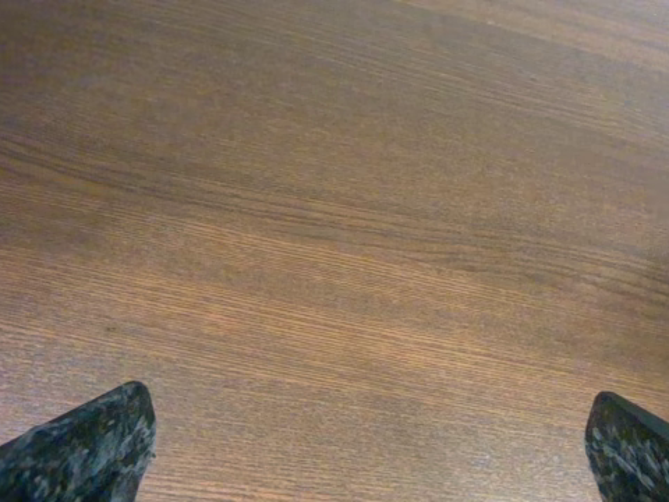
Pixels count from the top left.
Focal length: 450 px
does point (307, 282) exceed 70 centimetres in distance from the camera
no
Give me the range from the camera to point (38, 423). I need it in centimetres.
It's 27.4 centimetres away.
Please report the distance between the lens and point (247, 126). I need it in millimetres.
About 371 millimetres from the camera.
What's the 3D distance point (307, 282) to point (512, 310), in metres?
Looks like 0.153 metres.
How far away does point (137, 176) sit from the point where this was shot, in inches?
13.5 inches or so.
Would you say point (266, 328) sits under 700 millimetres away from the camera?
yes
